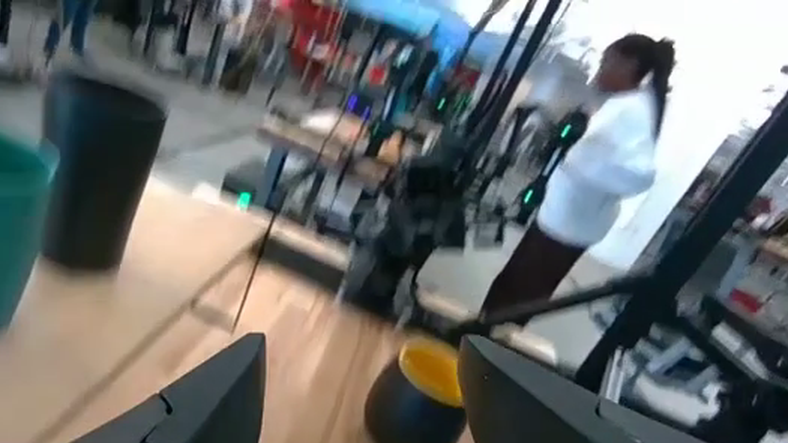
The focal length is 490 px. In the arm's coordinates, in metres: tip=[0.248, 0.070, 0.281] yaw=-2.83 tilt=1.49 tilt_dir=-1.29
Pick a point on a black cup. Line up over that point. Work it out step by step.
Black cup: pixel (105, 120)
Spot straight below the gripper: below the picture
Offset right in the picture ≈ -0.145 m
Offset up in the picture ≈ 0.214 m
Picture right, in the arm's axes = (cos(yaw), sin(yaw)) = (cos(-2.83), sin(-2.83)) = (-0.952, -0.307)
Picture up, in the arm's axes = (-sin(yaw), cos(yaw)) = (0.307, -0.952)
Move = offset right · picture right + offset up · picture up = -0.145 · (-0.952, -0.307) + 0.214 · (0.307, -0.952) = (0.204, -0.159) m
Target = tip + move = (0.248, 0.070) + (0.204, -0.159) = (0.452, -0.089) m
Distance to move = √(0.204² + (-0.159)²) = 0.259 m
Lined up already (within 0.02 m)? 0.259 ≥ 0.02, so no
